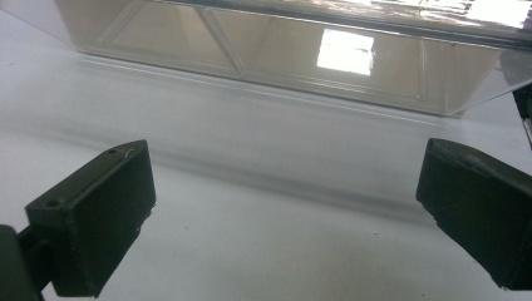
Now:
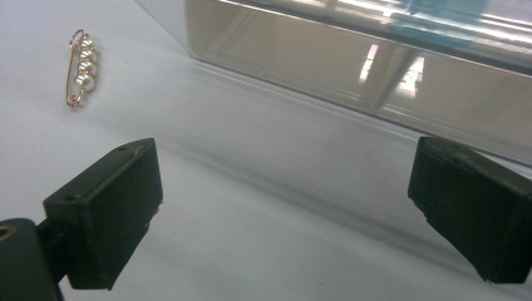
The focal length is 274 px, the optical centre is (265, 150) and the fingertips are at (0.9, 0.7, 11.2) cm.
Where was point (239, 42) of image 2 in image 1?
[123, 31]
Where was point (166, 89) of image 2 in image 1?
[53, 85]
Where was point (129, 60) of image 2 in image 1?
[15, 62]
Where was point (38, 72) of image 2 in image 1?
out of view
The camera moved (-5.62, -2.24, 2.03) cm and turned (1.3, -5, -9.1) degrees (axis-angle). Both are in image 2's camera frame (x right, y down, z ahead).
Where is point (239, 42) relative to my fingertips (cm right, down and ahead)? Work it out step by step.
In image 1: (123, 31)
Lens distortion: small
Corrected for the turn = (123, 31) rotated by (-1.3, 5, 9.1) degrees = (172, 24)
Shift in x = 172 - 239 = -67 px
Pixels from centre = 172 - 265 = -93 px
Depth = (focal length × move right - pixels from centre × move ahead) / shift = (274 × (-5.62) - (-93) × 2.03) / (-67) = (-1539.88 - (-188.79)) / (-67) = -1351.09 / (-67) = 20.2 cm
Right of the camera = (x - centre x) × depth / focal length = (239 - 265) × 20.2 / 274 = -1.9 cm
Down from the camera = (y - centre y) × depth / focal length = (42 - 150) × 20.2 / 274 = -8.0 cm
From the fingertips = (right, down, depth) - fingertips = (-1.9, -8.0, 20.2) - (0.9, 0.7, 11.2) = (-2.8, -8.7, 9.0) cm
Would the fingertips close on that exact spot? no
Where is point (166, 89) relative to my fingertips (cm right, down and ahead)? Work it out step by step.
In image 1: (53, 85)
Lens distortion: small
Corrected for the turn = (53, 85) rotated by (-1.3, 5, 9.1) degrees = (101, 66)
Shift in x = 101 - 166 = -65 px
Pixels from centre = 101 - 265 = -164 px
Depth = (focal length × move right - pixels from centre × move ahead) / shift = (274 × (-5.62) - (-164) × 2.03) / (-65) = (-1539.88 - (-332.92)) / (-65) = -1206.96 / (-65) = 18.6 cm
Right of the camera = (x - centre x) × depth / focal length = (166 - 265) × 18.6 / 274 = -6.7 cm
Down from the camera = (y - centre y) × depth / focal length = (89 - 150) × 18.6 / 274 = -4.1 cm
From the fingertips = (right, down, depth) - fingertips = (-6.7, -4.1, 18.6) - (0.9, 0.7, 11.2) = (-7.6, -4.8, 7.4) cm
Would the fingertips close on that exact spot? no
